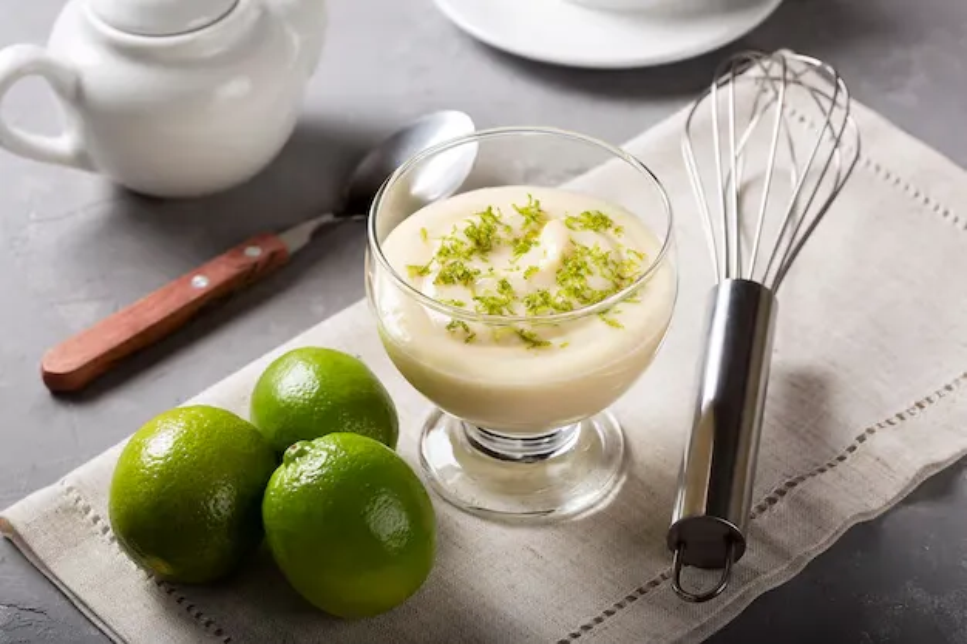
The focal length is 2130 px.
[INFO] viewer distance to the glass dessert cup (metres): 0.669
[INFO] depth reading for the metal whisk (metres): 0.762
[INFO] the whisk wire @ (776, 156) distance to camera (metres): 0.847
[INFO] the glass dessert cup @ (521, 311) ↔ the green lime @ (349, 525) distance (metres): 0.088
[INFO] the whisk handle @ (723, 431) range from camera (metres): 0.684
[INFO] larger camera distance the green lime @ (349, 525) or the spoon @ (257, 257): spoon
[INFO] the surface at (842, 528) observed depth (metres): 0.698
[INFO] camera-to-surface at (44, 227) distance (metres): 0.840
